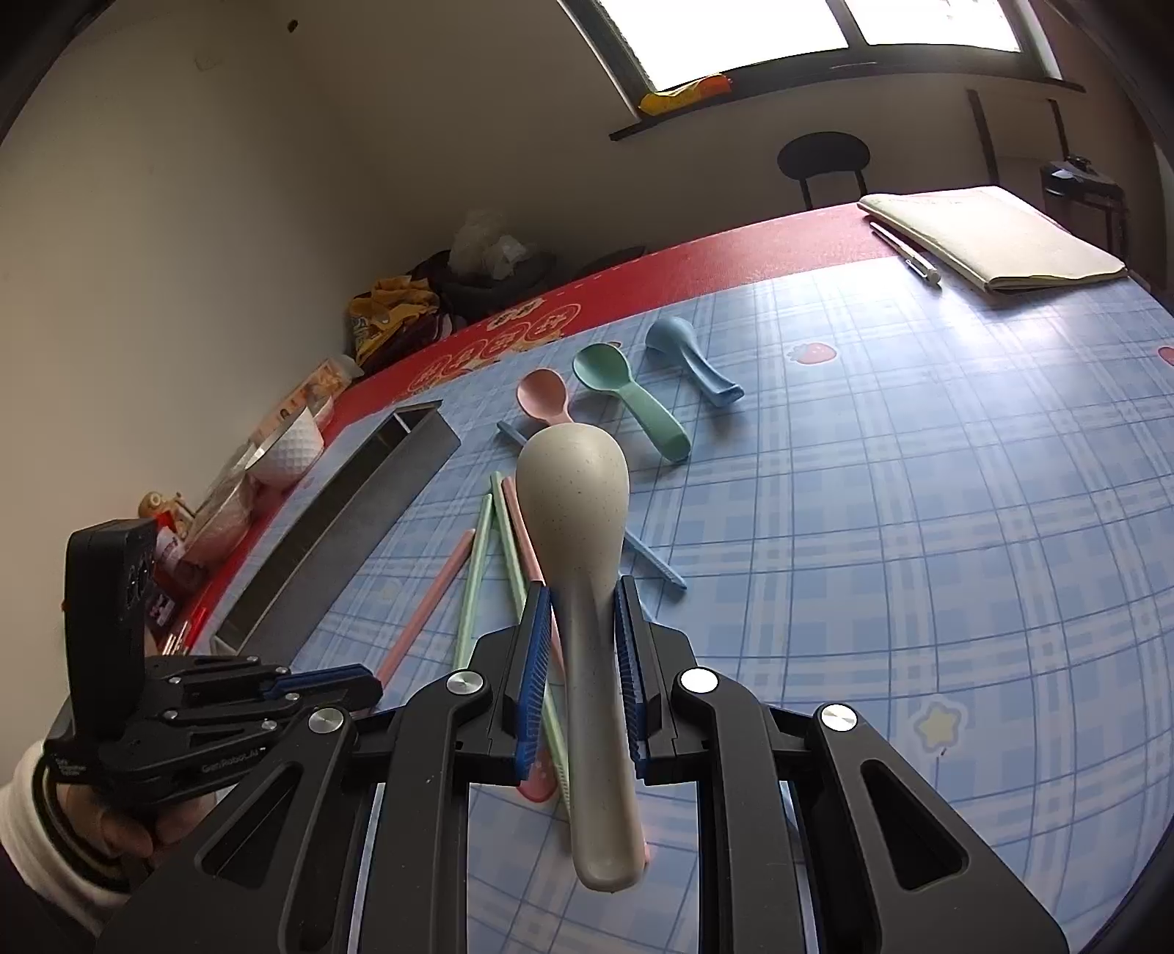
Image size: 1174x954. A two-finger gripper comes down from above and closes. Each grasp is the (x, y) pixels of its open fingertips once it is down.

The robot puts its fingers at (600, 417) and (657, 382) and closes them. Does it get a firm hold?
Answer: Yes

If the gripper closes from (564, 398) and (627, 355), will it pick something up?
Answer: No

